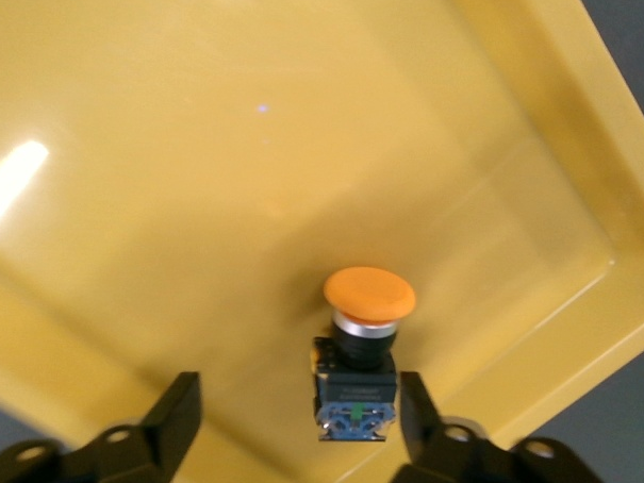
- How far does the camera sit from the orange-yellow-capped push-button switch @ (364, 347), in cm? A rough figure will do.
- About 17 cm.
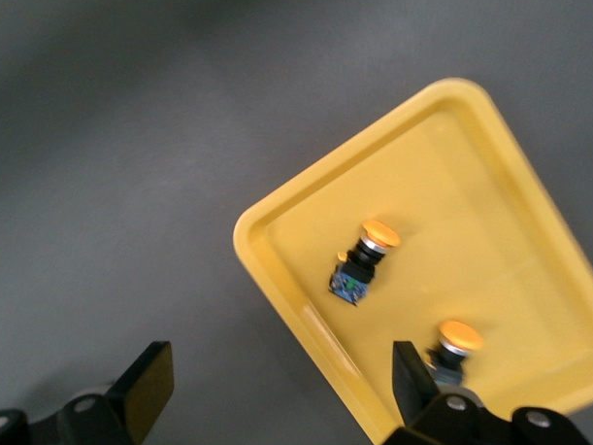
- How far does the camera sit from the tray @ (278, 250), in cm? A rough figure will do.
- About 40 cm.
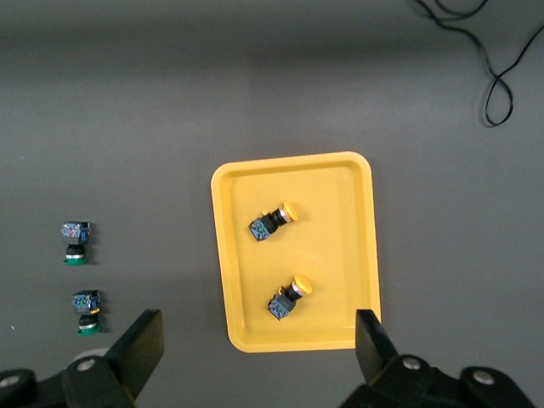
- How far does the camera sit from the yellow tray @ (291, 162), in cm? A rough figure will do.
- About 54 cm.
